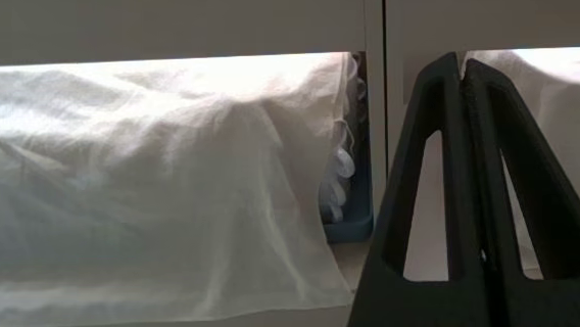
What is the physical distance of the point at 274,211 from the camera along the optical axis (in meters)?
0.836

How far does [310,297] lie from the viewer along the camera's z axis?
2.858ft

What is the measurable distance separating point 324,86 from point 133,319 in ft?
1.253

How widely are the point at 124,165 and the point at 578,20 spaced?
55.6 cm

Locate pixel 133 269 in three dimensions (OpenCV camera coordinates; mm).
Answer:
(-192, 131, 901)

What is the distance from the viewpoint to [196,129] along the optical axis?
821 millimetres

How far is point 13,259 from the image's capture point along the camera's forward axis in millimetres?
927

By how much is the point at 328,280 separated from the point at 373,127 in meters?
0.286

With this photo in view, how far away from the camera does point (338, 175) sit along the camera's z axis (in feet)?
2.819

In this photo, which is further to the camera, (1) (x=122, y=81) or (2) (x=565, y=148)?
(1) (x=122, y=81)

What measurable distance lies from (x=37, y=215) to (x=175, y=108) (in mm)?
222

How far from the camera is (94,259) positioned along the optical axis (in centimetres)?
90.7

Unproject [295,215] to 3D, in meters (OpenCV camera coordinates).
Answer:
(0.010, 0.063, 0.844)

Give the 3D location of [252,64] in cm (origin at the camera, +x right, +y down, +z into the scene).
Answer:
(-4.3, -12.2, 83.2)

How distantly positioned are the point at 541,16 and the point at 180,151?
469 millimetres

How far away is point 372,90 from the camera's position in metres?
0.613

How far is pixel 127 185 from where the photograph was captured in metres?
0.856

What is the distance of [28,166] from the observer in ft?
2.854

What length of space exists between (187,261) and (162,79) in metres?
0.230
